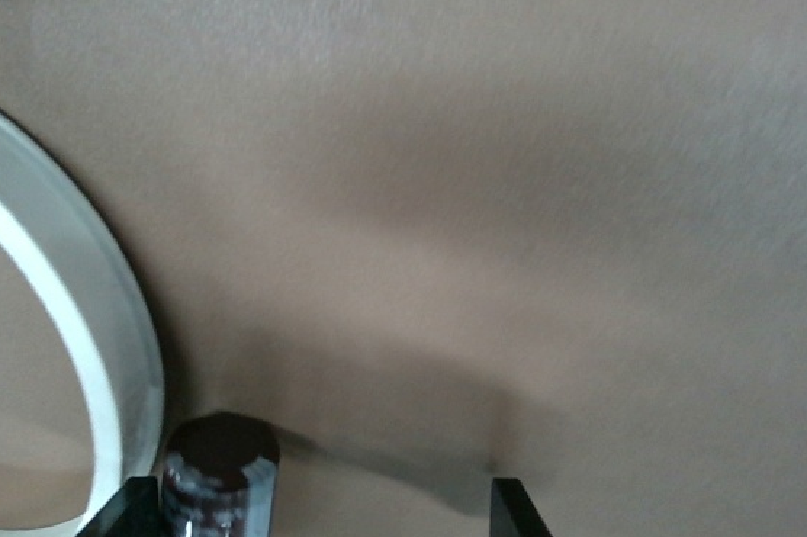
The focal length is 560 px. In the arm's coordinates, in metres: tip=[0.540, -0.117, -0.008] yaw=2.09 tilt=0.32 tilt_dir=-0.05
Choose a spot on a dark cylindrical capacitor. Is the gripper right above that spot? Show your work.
Dark cylindrical capacitor: at (219, 514)
Where the gripper would land: (325, 506)
Offset right in the image: about -0.020 m
Offset up in the image: about 0.018 m
Image right, in the arm's axes = (cos(yaw), sin(yaw)) = (cos(2.09), sin(2.09)) = (-0.496, 0.868)
Image up, in the arm's axes = (-sin(yaw), cos(yaw)) = (-0.868, -0.496)
Move = offset right * image right + offset up * image up = -0.020 * (-0.496, 0.868) + 0.018 * (-0.868, -0.496) = (-0.006, -0.026) m
Target = tip + move = (0.540, -0.117) + (-0.006, -0.026) = (0.534, -0.143) m
Distance to move = sqrt((-0.006)^2 + (-0.026)^2) = 0.027 m
Lined up (within 0.02 m)? 0.027 >= 0.02, so no
